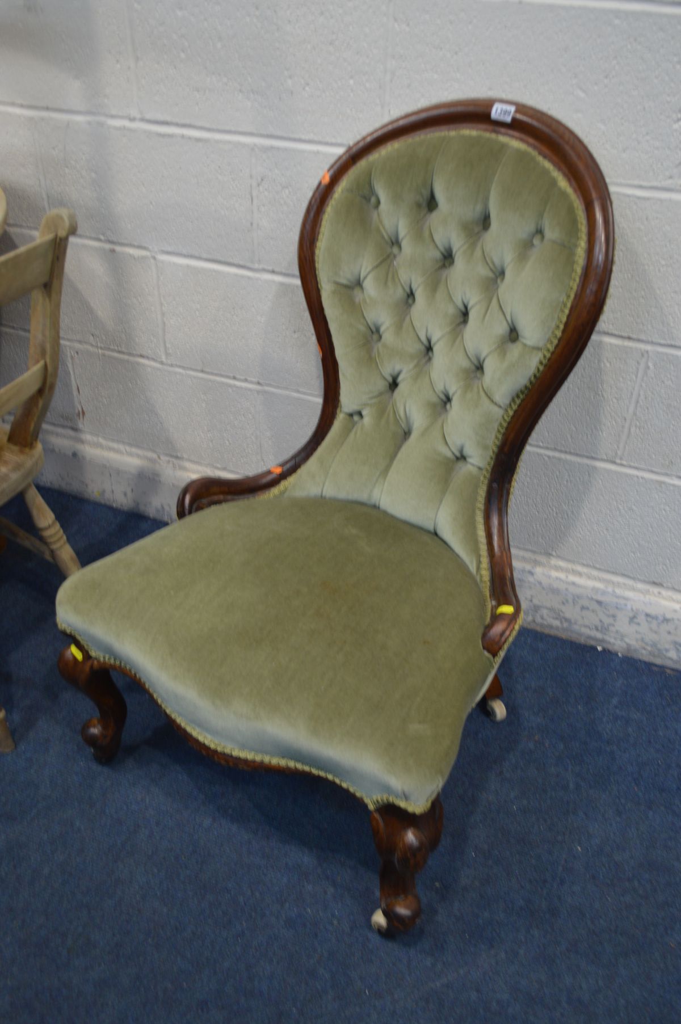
* **the green seat cushion / the buttoned chair back larger:** The buttoned chair back.
* **real length of the mahogany chair frame at (576, 333):** 86 cm.
